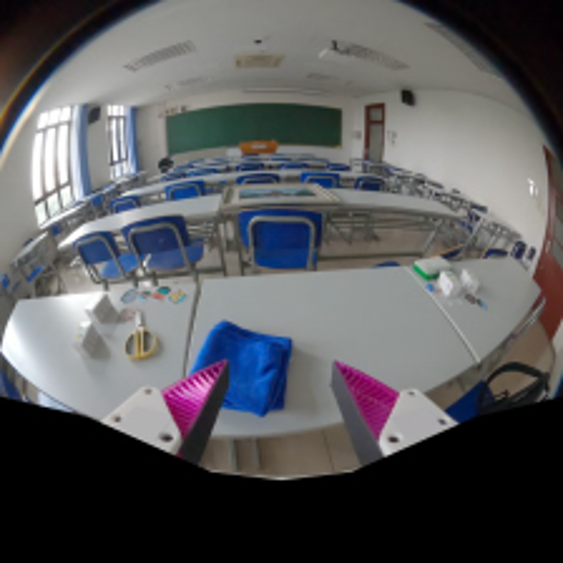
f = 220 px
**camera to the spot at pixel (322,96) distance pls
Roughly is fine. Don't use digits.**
five thousand one hundred ninety-eight millimetres

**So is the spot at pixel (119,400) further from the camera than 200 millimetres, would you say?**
yes

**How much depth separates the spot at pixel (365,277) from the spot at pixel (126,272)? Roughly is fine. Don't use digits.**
five hundred seventy-five millimetres

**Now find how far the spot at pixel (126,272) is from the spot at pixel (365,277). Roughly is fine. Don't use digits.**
one thousand three hundred forty-nine millimetres

